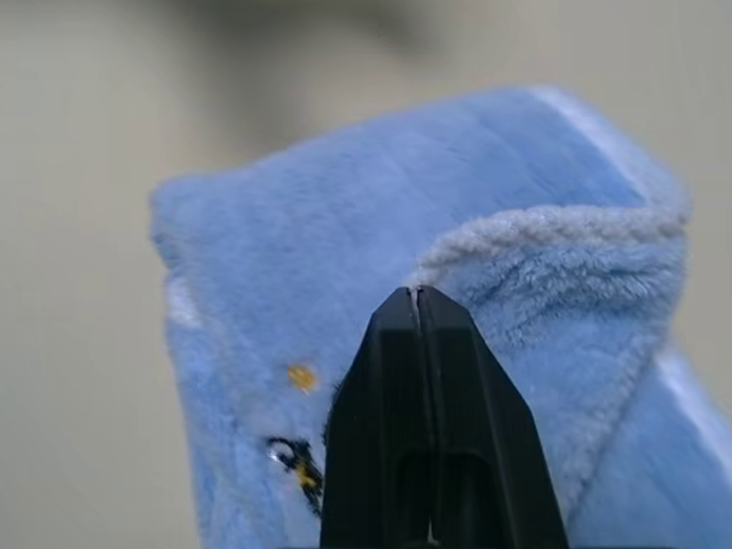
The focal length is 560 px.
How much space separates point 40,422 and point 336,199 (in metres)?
0.108

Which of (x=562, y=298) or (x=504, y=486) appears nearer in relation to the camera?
(x=504, y=486)

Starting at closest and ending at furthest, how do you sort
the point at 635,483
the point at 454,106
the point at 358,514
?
the point at 358,514
the point at 635,483
the point at 454,106

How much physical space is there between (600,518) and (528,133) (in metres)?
0.101

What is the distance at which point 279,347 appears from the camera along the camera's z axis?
0.458 ft

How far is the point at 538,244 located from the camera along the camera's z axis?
0.449 feet

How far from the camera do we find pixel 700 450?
12.4 centimetres

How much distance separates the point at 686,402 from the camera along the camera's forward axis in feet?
0.423

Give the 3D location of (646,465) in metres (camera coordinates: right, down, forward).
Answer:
(0.064, 0.044, 0.126)

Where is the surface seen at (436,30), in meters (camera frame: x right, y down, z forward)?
(0.029, -0.100, 0.227)

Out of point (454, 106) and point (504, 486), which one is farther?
point (454, 106)

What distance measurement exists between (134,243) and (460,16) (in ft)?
0.512

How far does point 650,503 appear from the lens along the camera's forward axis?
123 mm

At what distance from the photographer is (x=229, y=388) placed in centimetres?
13.8

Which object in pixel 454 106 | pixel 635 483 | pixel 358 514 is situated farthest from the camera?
pixel 454 106

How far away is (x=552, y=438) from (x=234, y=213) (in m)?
0.101

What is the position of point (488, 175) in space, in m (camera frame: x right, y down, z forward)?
(0.034, -0.027, 0.154)

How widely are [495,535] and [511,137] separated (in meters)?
0.115

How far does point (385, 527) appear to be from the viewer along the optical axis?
0.074 metres

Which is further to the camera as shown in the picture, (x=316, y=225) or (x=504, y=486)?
(x=316, y=225)

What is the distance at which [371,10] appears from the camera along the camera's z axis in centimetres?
23.6

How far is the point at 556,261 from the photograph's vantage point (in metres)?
0.136
